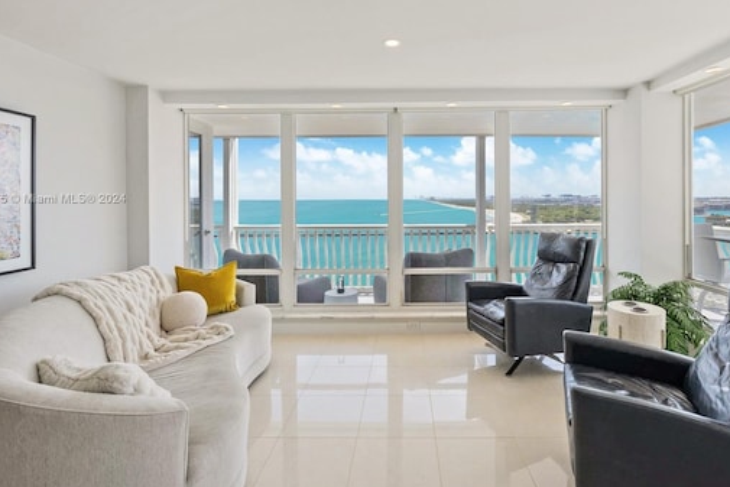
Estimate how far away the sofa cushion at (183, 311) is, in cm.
296.3
